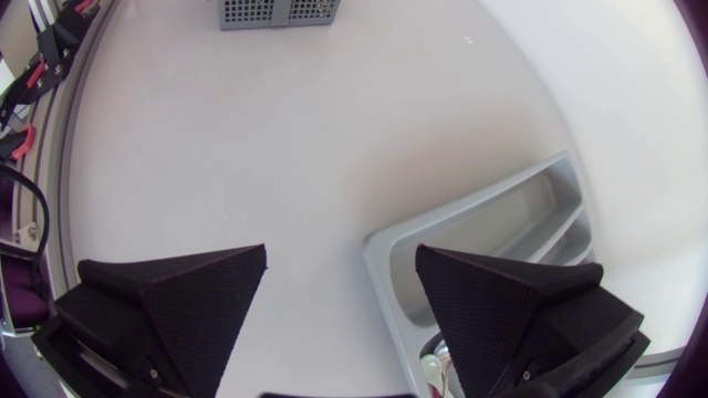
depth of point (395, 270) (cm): 19.7
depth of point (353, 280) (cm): 18.8
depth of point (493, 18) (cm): 50.6
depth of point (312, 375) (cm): 15.3
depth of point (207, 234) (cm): 16.7
